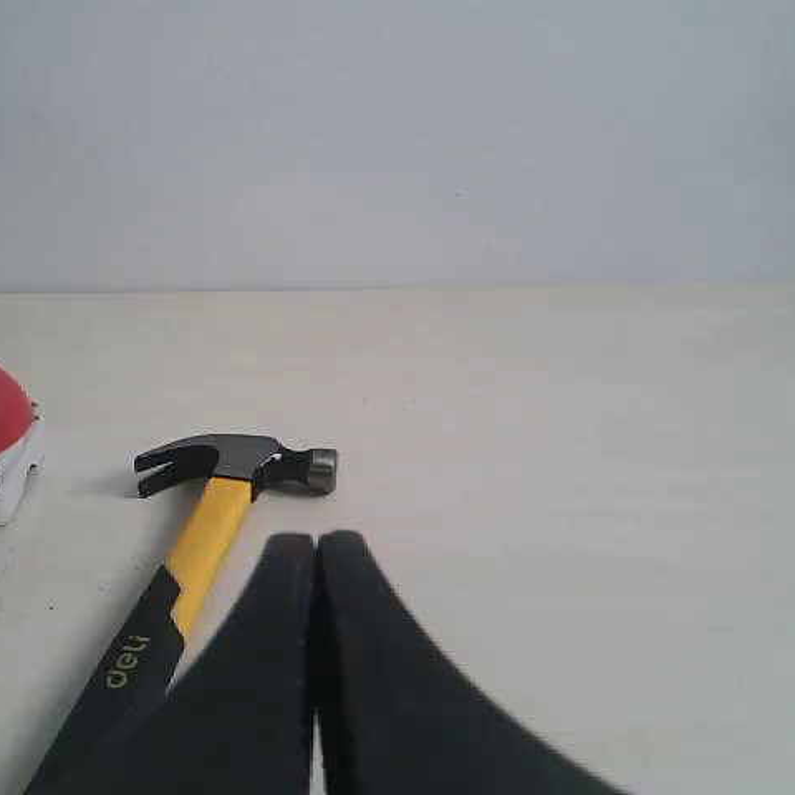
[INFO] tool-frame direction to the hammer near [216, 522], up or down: down
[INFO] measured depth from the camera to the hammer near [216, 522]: 40.3 centimetres
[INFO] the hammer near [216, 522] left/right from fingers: 4.4 centimetres left
